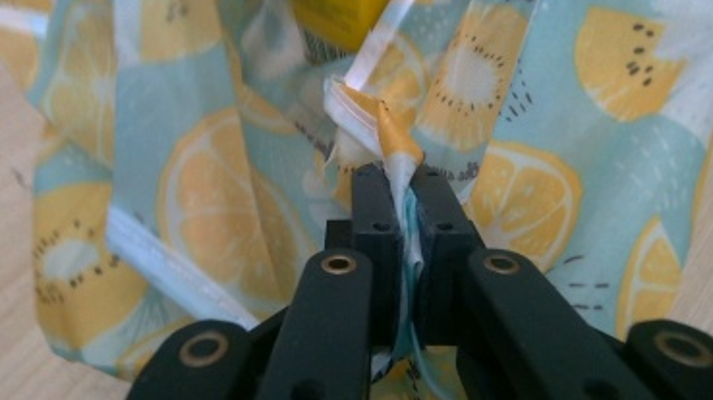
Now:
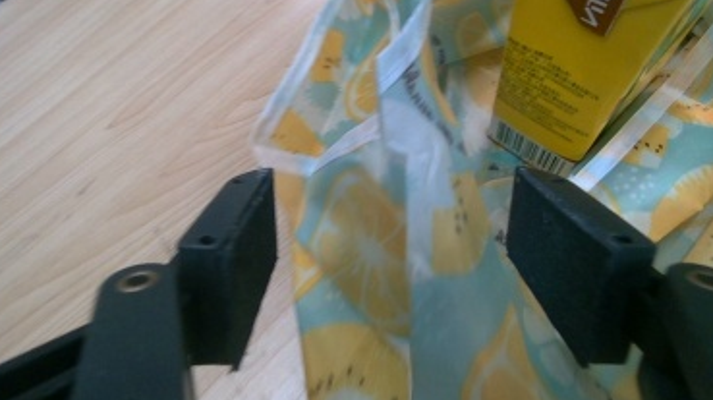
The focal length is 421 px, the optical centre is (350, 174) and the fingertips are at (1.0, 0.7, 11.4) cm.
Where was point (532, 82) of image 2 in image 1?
out of view
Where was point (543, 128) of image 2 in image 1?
[328, 20]
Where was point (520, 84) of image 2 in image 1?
out of view
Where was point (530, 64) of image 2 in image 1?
out of view
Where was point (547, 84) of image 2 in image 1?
out of view
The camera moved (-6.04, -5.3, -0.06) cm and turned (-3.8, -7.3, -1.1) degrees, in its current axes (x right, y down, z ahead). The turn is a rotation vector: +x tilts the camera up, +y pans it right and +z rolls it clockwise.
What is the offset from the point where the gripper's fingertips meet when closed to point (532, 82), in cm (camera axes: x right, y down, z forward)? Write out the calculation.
Match in image 1: out of view, so can't triangulate
Depth by eye: about 14.5 cm
Right of the camera = (x - centre x) * depth / focal length = (532 - 350) * 14.5 / 421 = 6.3 cm
Down from the camera = (y - centre y) * depth / focal length = (82 - 174) * 14.5 / 421 = -3.2 cm
Offset = (right, down, depth) - fingertips = (6.3, -3.2, 14.5) - (1.0, 0.7, 11.4) = (5.3, -3.9, 3.1) cm
Between the fingers? no
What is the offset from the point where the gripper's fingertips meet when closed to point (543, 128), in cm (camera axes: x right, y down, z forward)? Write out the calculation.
Match in image 1: (328, 20)
Lens distortion: small
With the camera's turn undone = (328, 20) rotated by (3.8, 7.3, 1.1) degrees = (385, -13)
Shift in x = 385 - 543 = -158 px
Pixels from centre = 385 - 350 = 35 px
Depth = (focal length * move right - pixels from centre * move ahead) / shift = (421 * (-6.04) - 35 * (-0.06)) / (-158) = (-2542.84 - (-2.1)) / (-158) = -2540.74 / (-158) = 16.1 cm
Right of the camera = (x - centre x) * depth / focal length = (543 - 350) * 16.1 / 421 = 7.4 cm
Down from the camera = (y - centre y) * depth / focal length = (128 - 174) * 16.1 / 421 = -1.8 cm
Offset = (right, down, depth) - fingertips = (7.4, -1.8, 16.1) - (1.0, 0.7, 11.4) = (6.4, -2.5, 4.7) cm
Between the fingers? no
